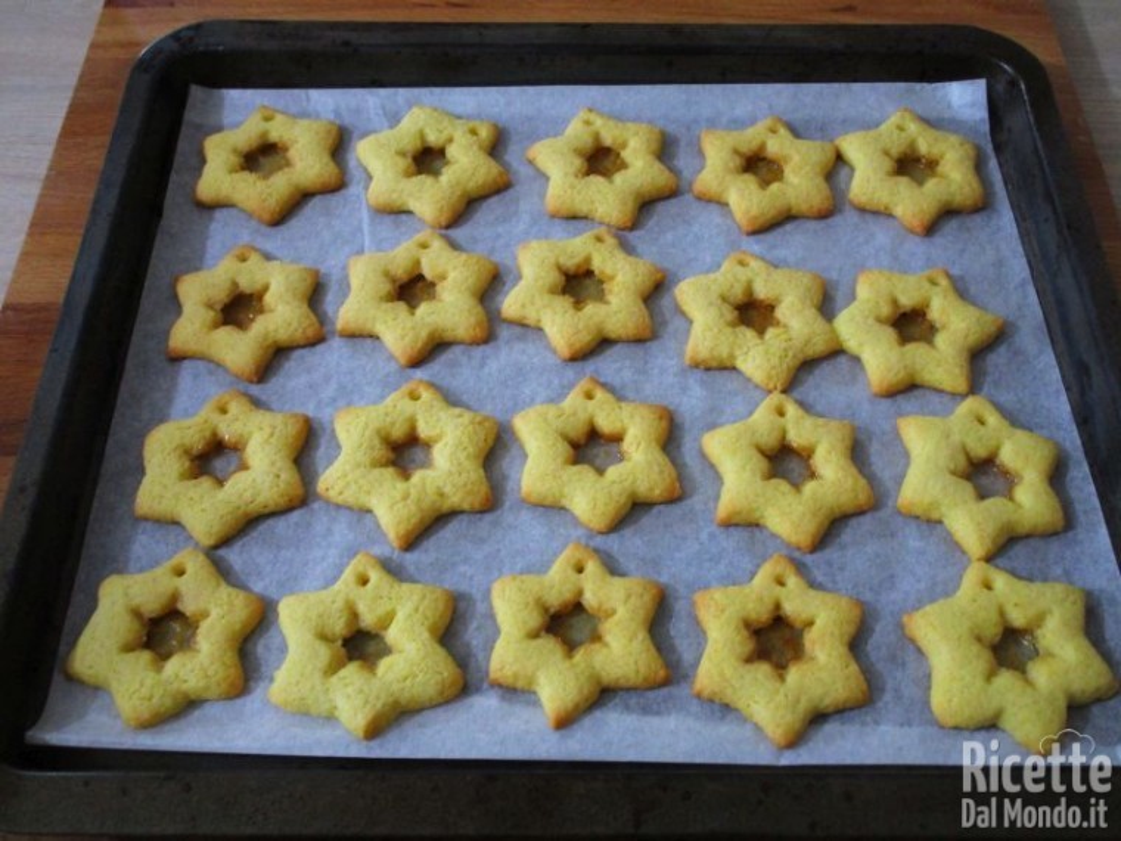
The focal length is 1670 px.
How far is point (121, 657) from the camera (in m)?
0.502
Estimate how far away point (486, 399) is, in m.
0.563
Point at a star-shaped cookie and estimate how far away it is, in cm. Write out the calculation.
Location: (1018, 670)
Edge pixels: (903, 617), (1115, 692)
Size in the image = sqrt((1115 - 903)^2 + (692 - 617)^2) = 225 px
Physical size: about 6.8 cm
Distance = focal length * physical size / size in the image = 1670 * 6.8 / 225 = 50.5 cm
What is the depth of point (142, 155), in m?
0.603
